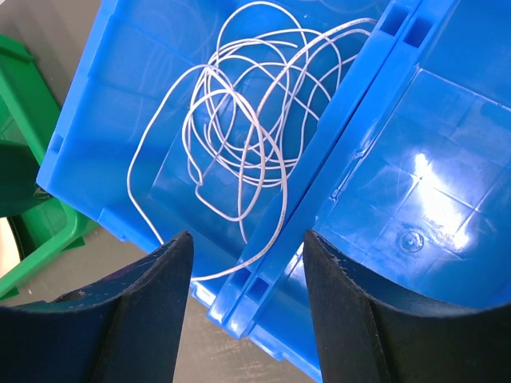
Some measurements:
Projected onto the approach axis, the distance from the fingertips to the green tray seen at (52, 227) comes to 0.115 m.
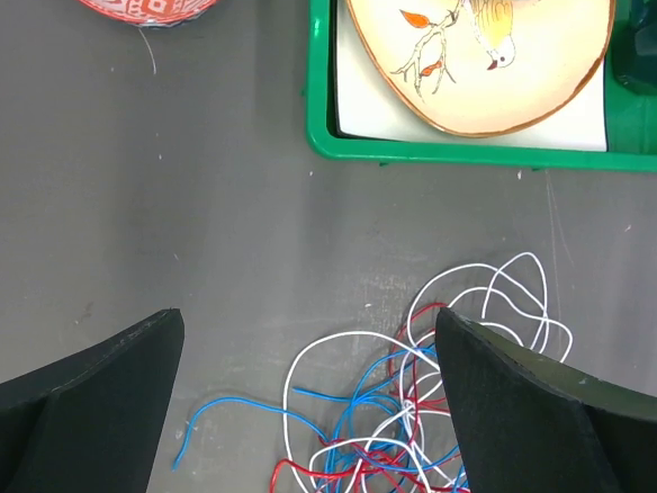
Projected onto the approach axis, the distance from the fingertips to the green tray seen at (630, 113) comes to 0.246 m.
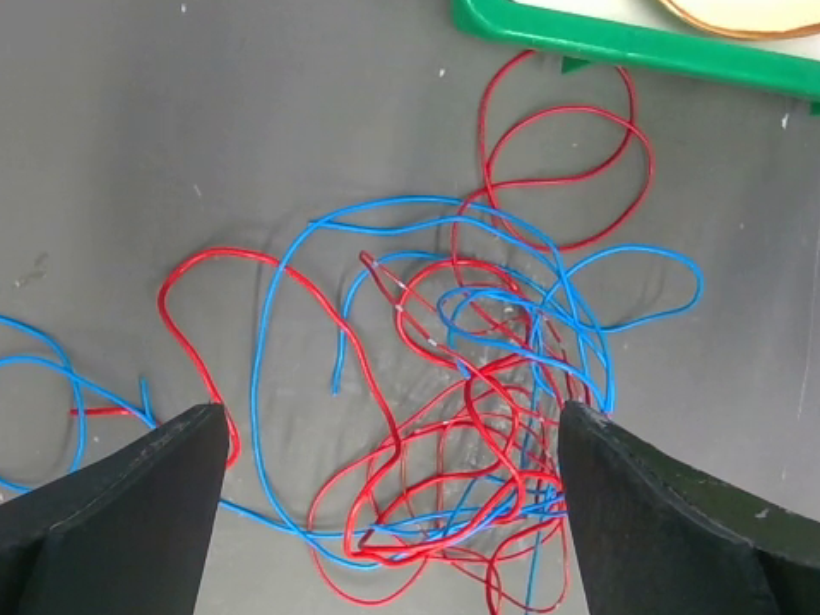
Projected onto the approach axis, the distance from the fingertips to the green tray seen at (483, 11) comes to 0.138 m.
